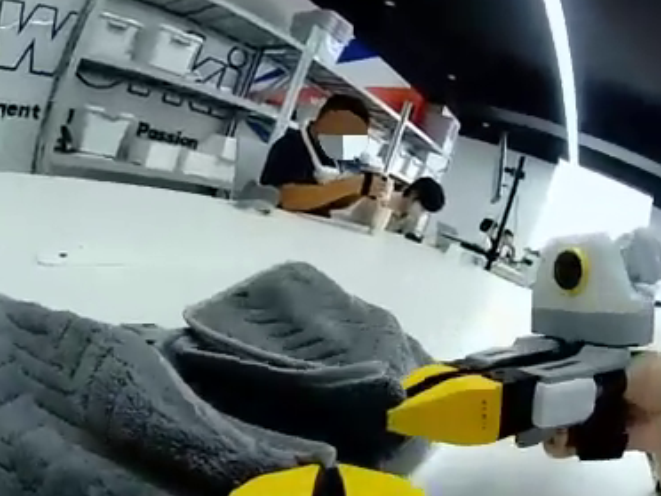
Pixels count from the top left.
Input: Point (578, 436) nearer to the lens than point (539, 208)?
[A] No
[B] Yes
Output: [B]
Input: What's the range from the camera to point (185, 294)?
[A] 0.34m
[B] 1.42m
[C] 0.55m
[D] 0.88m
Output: [A]
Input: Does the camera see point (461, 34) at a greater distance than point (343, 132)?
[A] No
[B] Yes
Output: [B]
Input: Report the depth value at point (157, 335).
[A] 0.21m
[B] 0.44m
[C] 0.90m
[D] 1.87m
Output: [A]
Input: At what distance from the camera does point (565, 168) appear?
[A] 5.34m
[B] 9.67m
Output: [A]
